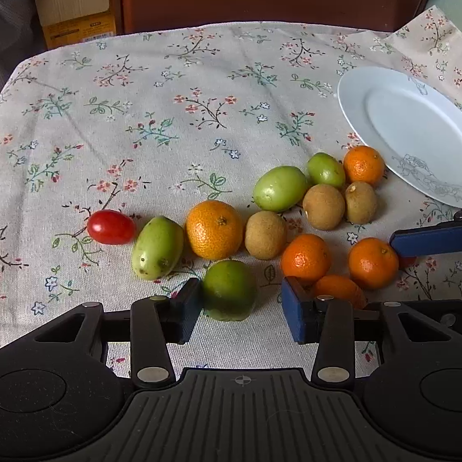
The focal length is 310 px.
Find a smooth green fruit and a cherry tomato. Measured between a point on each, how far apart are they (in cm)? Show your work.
Smooth green fruit: at (228, 284), depth ≈ 15.0 cm
Cherry tomato: at (109, 226), depth ≈ 16.4 cm
Difference across the image ≈ 7.4 cm
Depth difference = 16.4 − 15.0 = 1.4 cm
Distance = √(difference across the image² + depth difference²) = √(7.4² + 1.4²) = 7.5 cm
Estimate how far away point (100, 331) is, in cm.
8.3
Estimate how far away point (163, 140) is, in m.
0.23
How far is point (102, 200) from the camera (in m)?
0.19
